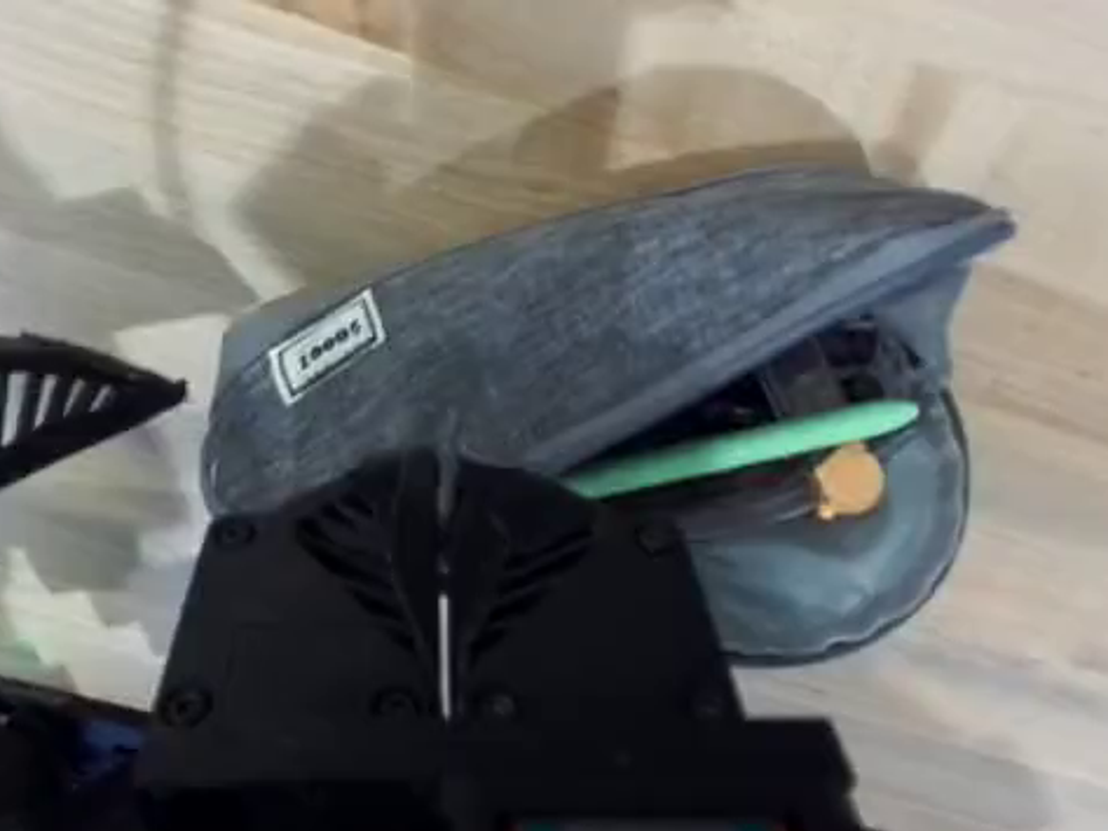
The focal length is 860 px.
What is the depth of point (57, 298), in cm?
28.8
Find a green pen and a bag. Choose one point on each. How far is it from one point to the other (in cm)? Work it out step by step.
Green pen: at (795, 436), depth ≈ 24.7 cm
Bag: at (722, 305), depth ≈ 20.6 cm
Difference across the image ≈ 4.8 cm
Depth difference = 24.7 − 20.6 = 4.1 cm
Straight-line distance = √(difference across the image² + depth difference²) = √(4.8² + 4.1²) = 6.3 cm
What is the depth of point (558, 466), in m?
0.214
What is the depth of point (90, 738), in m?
0.366
